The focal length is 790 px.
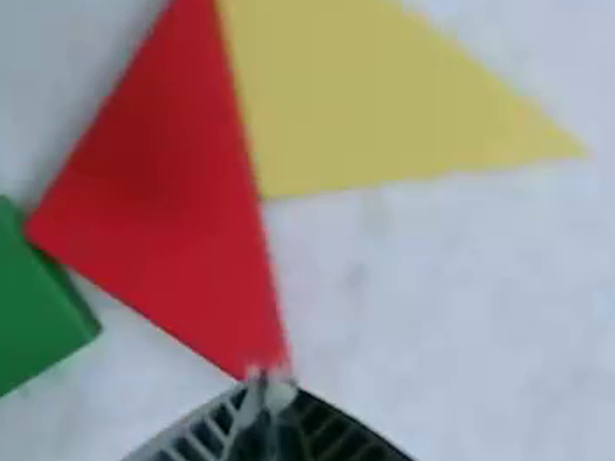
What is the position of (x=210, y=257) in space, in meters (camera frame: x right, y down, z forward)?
(-0.019, 0.005, 0.155)

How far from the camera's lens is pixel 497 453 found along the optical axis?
0.173 m

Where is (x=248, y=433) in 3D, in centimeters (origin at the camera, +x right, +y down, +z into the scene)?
(-0.9, 3.0, 11.6)

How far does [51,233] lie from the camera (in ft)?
0.500

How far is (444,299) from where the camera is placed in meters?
0.164

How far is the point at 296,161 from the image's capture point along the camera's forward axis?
15.1cm

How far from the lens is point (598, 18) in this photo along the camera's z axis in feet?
0.502

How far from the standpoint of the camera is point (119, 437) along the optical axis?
0.171 metres

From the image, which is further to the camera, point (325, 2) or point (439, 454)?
point (439, 454)

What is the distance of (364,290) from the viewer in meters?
0.164

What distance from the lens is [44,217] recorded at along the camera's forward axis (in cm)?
15.2

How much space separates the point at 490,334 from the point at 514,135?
1.67 inches

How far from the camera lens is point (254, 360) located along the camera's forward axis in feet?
0.524

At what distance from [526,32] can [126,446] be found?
119mm

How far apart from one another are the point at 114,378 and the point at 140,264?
0.096ft

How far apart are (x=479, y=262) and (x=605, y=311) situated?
0.029 metres

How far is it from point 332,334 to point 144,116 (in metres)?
0.059

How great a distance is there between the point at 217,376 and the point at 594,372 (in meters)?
0.080

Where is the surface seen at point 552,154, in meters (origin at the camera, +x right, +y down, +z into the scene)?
(0.048, -0.015, 0.155)
